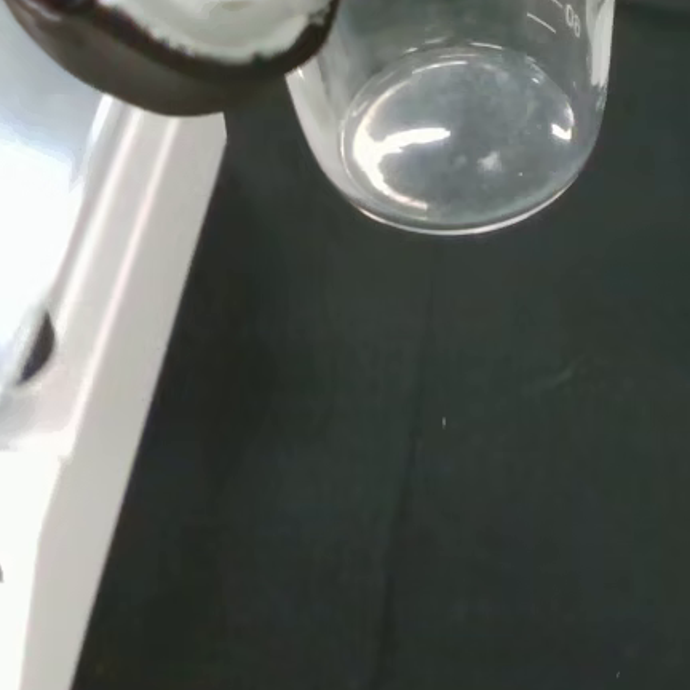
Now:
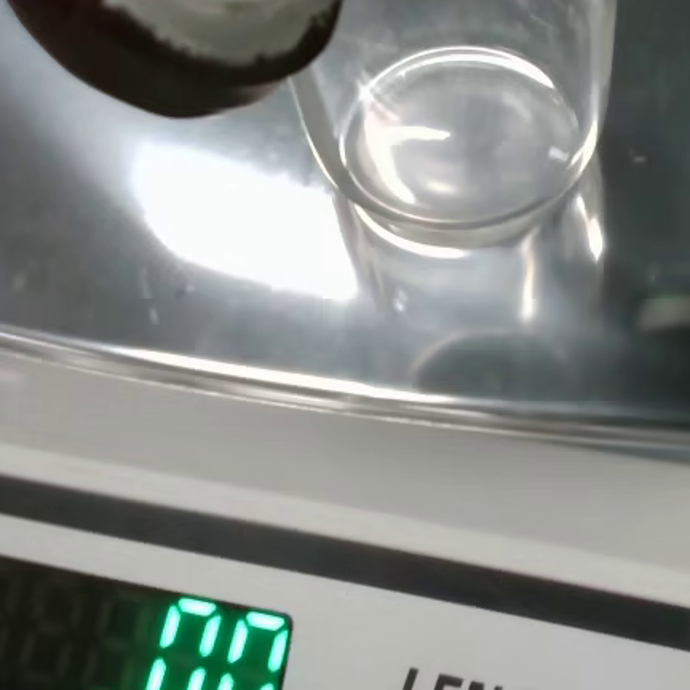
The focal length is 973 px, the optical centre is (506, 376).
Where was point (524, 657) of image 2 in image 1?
out of view
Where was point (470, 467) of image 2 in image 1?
out of view
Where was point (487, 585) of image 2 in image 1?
out of view
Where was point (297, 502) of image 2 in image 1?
out of view
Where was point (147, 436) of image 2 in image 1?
out of view
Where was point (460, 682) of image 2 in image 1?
out of view
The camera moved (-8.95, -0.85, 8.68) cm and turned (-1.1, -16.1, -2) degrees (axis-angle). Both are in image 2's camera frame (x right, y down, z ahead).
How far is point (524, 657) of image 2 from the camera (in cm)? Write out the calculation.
Same point in image 1: out of view, so can't triangulate
Depth by eye ≈ 14.7 cm
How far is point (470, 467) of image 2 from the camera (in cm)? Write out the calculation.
Same point in image 1: out of view, so can't triangulate
Depth by eye ≈ 15.4 cm
